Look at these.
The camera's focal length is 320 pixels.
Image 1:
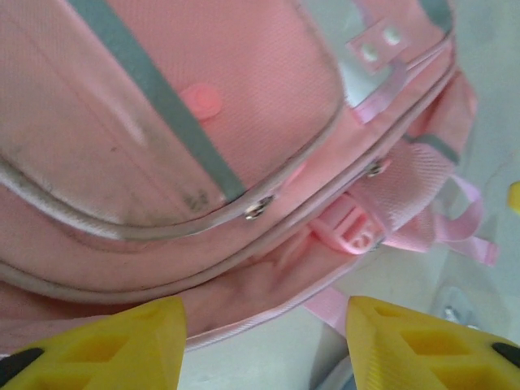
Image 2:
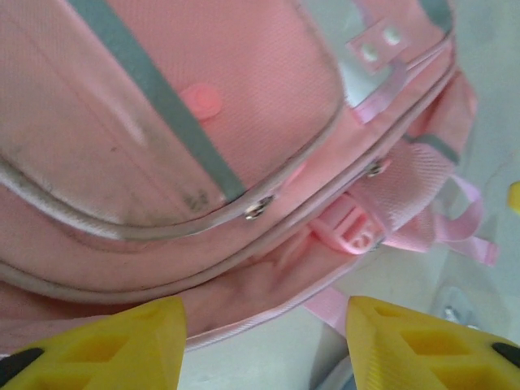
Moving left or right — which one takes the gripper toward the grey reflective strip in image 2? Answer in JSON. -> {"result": "left"}
